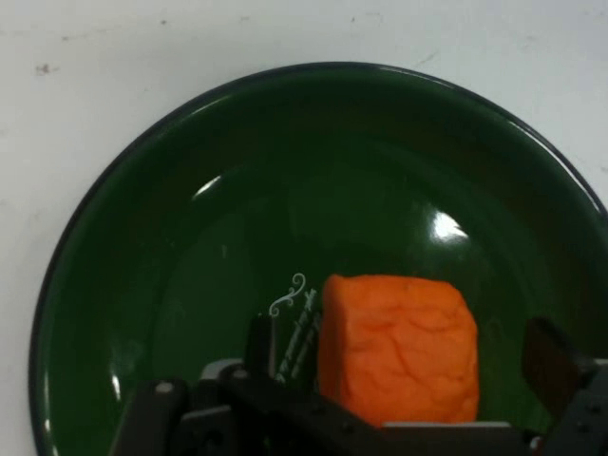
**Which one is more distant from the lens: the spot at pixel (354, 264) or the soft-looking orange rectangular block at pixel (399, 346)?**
spot at pixel (354, 264)

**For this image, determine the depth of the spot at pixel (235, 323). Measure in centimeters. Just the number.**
23.4

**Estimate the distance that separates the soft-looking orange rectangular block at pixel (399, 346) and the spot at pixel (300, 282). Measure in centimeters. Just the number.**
6.7

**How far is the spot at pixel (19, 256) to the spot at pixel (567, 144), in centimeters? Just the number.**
24.1

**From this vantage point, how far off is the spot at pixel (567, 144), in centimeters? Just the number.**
25.2

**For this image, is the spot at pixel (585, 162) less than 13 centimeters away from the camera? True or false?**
false

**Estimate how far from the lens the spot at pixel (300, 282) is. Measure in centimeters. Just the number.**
23.8

